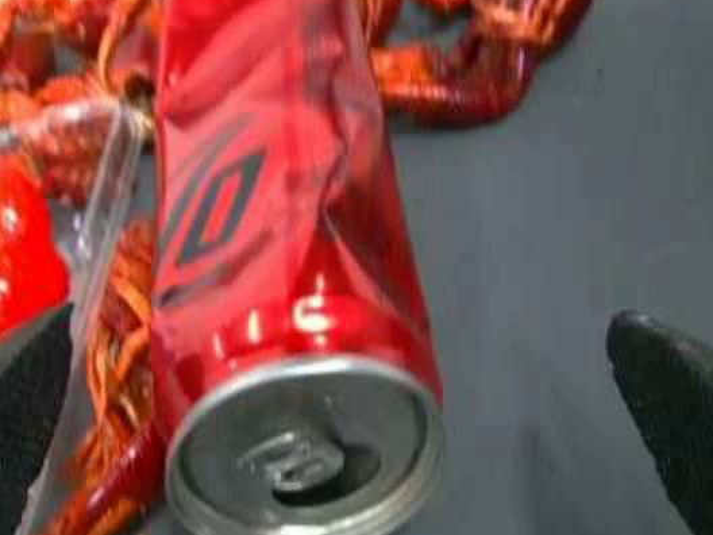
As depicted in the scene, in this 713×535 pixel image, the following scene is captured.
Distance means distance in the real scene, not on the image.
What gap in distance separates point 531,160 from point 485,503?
96 millimetres

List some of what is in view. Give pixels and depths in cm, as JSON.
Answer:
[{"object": "crushed red can", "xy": [282, 243], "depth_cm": 13.1}]

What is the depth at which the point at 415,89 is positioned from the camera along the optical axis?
23.3cm

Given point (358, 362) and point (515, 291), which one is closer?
point (358, 362)

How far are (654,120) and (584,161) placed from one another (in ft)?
0.087

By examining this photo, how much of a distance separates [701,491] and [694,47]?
0.171 metres

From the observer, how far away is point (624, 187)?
206 millimetres

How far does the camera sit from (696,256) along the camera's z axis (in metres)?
0.187

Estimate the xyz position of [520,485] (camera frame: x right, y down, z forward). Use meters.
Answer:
(0.038, 0.039, 0.160)

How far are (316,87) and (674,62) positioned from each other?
14.2cm

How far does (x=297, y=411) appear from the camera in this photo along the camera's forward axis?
0.126 metres

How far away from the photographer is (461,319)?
0.623 ft

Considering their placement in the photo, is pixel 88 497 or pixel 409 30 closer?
pixel 88 497

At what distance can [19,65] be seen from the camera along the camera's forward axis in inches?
10.55

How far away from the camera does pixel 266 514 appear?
0.146 m

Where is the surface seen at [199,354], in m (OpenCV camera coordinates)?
(-0.030, 0.013, 0.124)

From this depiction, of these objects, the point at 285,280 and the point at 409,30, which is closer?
the point at 285,280

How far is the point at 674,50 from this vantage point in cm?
24.3
